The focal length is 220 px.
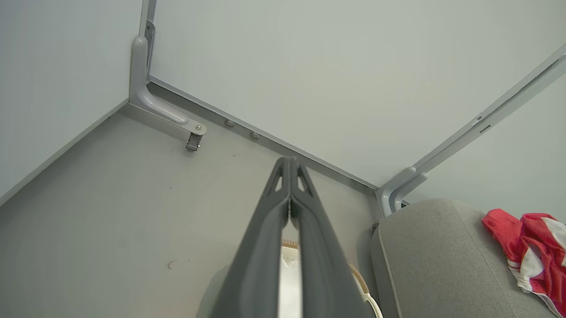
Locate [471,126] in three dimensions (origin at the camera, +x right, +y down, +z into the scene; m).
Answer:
(0.638, -0.143, 0.705)

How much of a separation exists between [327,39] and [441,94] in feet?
1.290

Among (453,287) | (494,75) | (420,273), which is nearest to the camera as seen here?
(453,287)

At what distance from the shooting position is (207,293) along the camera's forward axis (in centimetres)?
46.3

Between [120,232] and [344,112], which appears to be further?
[344,112]

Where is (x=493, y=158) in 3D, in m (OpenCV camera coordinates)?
(0.791, -0.036, 0.775)

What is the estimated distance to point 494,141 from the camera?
729 mm

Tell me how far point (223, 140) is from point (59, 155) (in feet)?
1.493

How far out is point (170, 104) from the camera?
767 mm

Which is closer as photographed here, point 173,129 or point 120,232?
point 120,232

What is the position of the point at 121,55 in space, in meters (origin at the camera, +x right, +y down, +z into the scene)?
(-0.373, -0.257, 0.466)

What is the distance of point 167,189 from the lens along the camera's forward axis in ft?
1.875

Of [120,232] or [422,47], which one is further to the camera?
[422,47]

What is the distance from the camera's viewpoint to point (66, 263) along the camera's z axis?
0.376m

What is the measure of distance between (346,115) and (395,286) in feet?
1.740

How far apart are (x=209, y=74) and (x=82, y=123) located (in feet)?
1.205

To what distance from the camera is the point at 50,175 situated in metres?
0.449

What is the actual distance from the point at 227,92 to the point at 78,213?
0.511 m

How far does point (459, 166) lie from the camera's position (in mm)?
817

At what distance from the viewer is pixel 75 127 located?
0.423 metres

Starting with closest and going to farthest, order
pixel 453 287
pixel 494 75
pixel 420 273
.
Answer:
pixel 453 287 → pixel 420 273 → pixel 494 75

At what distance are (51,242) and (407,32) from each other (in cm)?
94.2

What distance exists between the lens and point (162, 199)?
54.7 centimetres
